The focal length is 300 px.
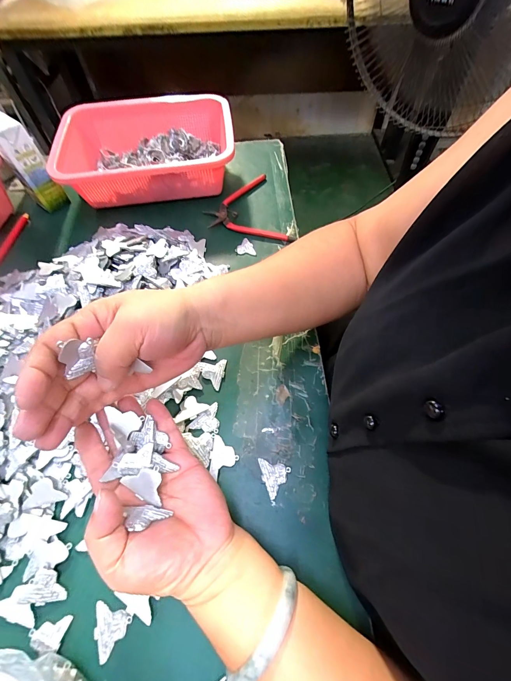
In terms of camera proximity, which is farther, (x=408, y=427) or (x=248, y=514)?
(x=248, y=514)

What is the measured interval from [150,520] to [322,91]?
7.521 ft

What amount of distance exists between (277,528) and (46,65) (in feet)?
6.123

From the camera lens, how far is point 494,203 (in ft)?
0.535

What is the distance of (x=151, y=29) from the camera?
908mm

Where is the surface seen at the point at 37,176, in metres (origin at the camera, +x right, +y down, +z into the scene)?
(-0.321, -0.241, 0.440)

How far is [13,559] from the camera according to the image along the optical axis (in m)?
0.256

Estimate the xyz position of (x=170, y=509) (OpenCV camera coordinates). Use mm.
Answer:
(-62, 123, 218)

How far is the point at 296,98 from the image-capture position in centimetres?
181.4

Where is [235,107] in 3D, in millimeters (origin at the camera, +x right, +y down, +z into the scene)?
(-122, -1419, 1819)

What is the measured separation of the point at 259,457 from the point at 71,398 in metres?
0.171

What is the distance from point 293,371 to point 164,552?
0.665ft

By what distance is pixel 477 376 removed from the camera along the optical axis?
144 mm

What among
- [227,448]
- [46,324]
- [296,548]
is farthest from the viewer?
[46,324]

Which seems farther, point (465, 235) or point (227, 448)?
point (227, 448)

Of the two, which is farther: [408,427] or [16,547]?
[16,547]

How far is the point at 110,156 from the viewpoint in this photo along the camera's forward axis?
48.9 cm

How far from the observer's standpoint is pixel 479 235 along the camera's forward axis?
16.7 centimetres

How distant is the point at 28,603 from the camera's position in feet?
0.782

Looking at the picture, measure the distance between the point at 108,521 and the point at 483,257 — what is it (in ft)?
0.879

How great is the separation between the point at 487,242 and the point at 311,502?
23.8cm

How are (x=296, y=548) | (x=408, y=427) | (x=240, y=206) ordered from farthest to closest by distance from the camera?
1. (x=240, y=206)
2. (x=296, y=548)
3. (x=408, y=427)

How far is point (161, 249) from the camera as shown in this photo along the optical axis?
0.400 m
